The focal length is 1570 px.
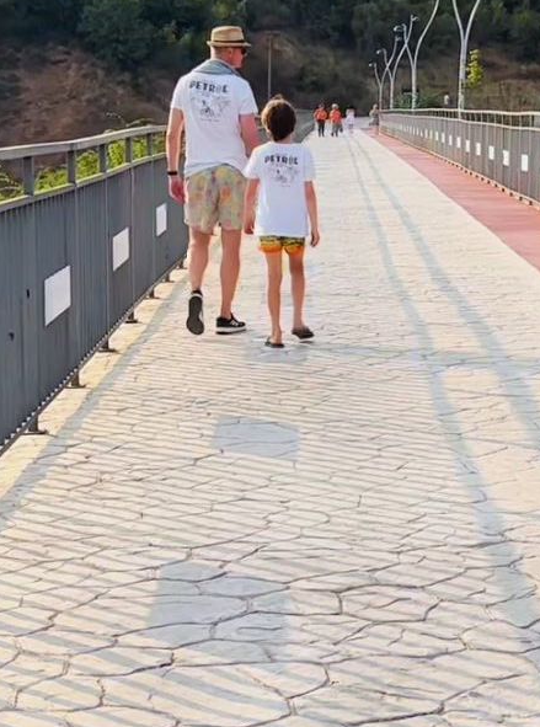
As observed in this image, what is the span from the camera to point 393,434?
7.11 metres

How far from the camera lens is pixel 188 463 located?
6.52 m

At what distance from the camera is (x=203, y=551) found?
5205 mm

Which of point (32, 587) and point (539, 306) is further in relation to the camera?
point (539, 306)

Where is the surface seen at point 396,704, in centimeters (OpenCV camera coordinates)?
(31, 83, 387)

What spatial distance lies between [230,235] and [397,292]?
3028 mm

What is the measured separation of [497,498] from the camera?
19.4 feet

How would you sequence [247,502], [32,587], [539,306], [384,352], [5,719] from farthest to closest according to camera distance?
1. [539,306]
2. [384,352]
3. [247,502]
4. [32,587]
5. [5,719]

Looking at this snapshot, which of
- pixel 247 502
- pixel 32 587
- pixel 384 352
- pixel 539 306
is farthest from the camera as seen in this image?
pixel 539 306

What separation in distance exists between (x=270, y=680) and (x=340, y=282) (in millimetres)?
9572

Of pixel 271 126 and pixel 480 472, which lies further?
pixel 271 126

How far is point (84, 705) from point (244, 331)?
6543 mm

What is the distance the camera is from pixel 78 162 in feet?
27.8

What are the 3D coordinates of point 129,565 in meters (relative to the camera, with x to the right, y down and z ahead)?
(-0.45, 0.65, 5.08)

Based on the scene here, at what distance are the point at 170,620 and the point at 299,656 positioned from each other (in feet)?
1.58

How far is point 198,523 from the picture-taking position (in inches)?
220

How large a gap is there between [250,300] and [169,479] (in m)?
5.97

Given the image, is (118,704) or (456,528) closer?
(118,704)

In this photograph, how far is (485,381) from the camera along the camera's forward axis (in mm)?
8464

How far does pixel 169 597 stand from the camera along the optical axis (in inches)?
187

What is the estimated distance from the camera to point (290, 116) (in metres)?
9.66

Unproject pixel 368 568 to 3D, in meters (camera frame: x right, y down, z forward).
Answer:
(0.31, 0.65, 5.01)

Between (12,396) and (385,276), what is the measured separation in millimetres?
7643
